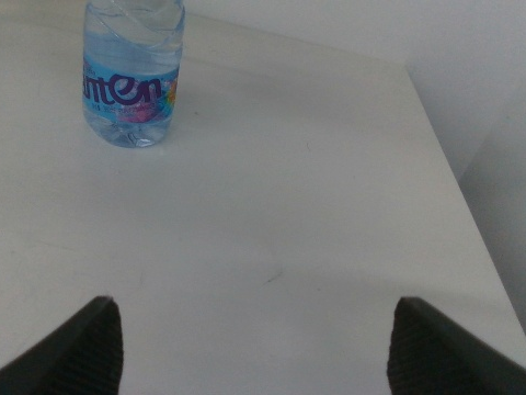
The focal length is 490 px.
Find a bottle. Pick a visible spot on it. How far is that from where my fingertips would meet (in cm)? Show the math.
Where the fingertips would meet: at (261, 328), depth ≈ 11.9 cm
Bottle: at (135, 27), depth ≈ 32.0 cm
Forward = object depth - fingertip depth = 32.0 - 11.9 = 20.1 cm
Right of the fingertips ≈ -7.0 cm
Down from the fingertips ≈ -14.0 cm
Distance = √(forward² + right² + down²) = √(20.1² + (-7.0)² + (-14.0)²) = 25.5 cm
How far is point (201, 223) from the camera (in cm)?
32.7
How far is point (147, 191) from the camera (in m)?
0.338
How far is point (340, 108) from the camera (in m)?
0.490
